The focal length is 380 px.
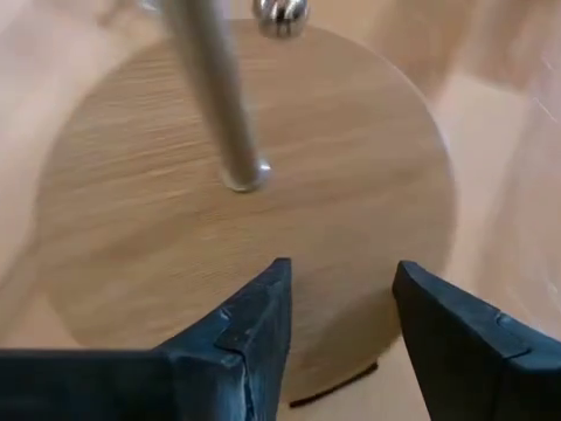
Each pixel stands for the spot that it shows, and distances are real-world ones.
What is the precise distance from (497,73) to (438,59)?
25 mm

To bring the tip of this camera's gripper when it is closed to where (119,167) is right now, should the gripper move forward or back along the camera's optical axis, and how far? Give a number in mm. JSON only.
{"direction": "forward", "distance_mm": 21}

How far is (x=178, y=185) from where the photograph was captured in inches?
4.95

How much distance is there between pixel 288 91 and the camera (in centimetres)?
13.5

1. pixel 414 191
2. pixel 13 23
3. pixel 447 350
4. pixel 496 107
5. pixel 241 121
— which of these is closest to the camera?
pixel 447 350

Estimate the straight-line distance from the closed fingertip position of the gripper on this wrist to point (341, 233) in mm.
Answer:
15

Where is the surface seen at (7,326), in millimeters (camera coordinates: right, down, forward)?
(-95, 40, 134)

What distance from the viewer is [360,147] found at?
0.126 m

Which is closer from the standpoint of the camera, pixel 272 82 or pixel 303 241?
pixel 303 241

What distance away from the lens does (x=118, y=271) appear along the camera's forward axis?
118mm

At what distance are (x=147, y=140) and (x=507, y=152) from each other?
135 millimetres

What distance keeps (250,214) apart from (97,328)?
2.19 inches

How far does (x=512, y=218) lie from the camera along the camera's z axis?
13.5cm

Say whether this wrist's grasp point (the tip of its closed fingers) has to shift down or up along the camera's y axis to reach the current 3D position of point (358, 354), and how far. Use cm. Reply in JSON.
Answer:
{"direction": "down", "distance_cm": 2.0}

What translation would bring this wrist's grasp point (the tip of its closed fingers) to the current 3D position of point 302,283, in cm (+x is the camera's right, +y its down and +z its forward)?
(-0.9, 0.2, 0.3)

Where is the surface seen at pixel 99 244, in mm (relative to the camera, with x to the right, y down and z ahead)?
(-57, 11, 121)

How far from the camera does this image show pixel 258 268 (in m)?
0.114

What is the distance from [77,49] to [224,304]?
153 mm

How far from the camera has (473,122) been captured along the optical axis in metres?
0.149

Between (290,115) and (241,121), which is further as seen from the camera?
(290,115)

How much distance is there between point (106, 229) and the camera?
12.3 centimetres

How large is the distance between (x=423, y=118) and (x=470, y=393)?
9.2 centimetres

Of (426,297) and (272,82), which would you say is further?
(272,82)

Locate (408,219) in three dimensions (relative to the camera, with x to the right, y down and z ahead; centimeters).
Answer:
(4.0, 0.3, 11.6)

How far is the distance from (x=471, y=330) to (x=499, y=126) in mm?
114

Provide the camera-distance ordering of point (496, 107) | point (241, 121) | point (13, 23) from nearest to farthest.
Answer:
1. point (241, 121)
2. point (496, 107)
3. point (13, 23)

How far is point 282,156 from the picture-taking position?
0.415 ft
